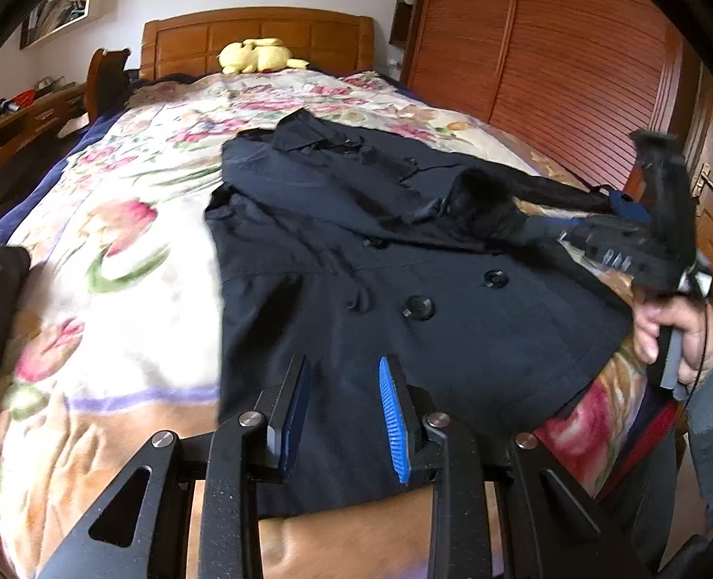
Is the point at <125, 291> farther from the camera than the point at <119, 172>, or is it the other way around? Answer: The point at <119, 172>.
From where this photo was taken, how far away is the point at <302, 243>? Answer: 0.270 m.
Can you tell me whether the point at <410, 408> or the point at <416, 376> is closer to the camera? Answer: The point at <410, 408>.
what depth is the point at <337, 344> at Answer: 0.203 m.
What's the z-distance of the point at <557, 398> from the camera? Answer: 0.178 m.
